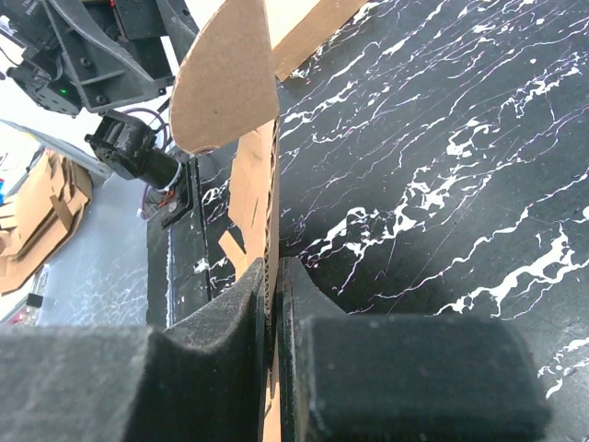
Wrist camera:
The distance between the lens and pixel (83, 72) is 290 millimetres.
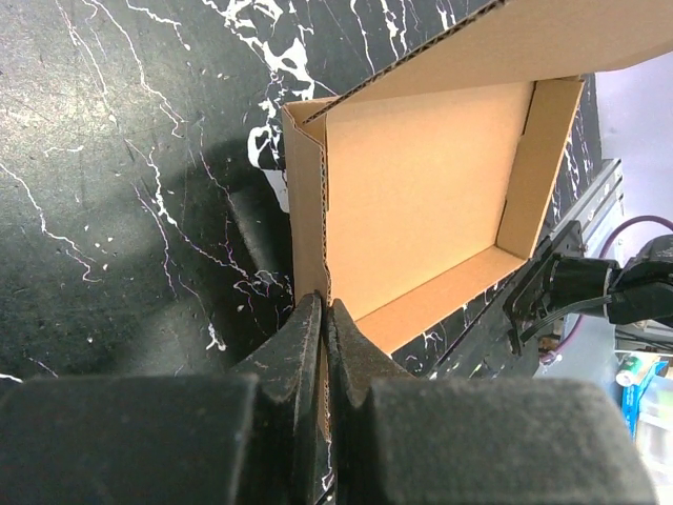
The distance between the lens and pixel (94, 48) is 156 millimetres.
